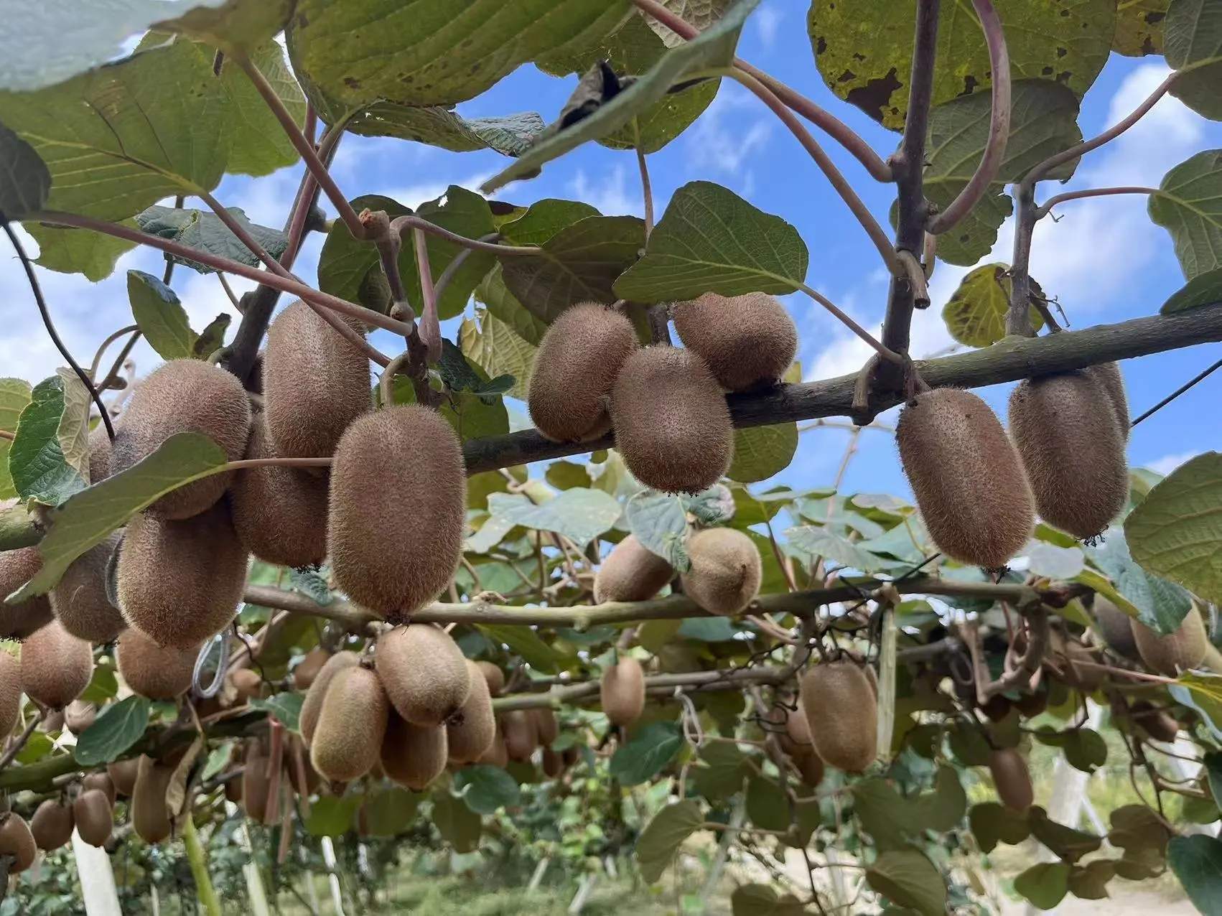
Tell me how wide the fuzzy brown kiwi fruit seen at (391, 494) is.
Approximately 4.4 cm.
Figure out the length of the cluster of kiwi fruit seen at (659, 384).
10.0 cm or so.
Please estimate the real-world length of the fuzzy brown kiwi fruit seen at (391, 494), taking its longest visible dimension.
It's 7.2 cm long.
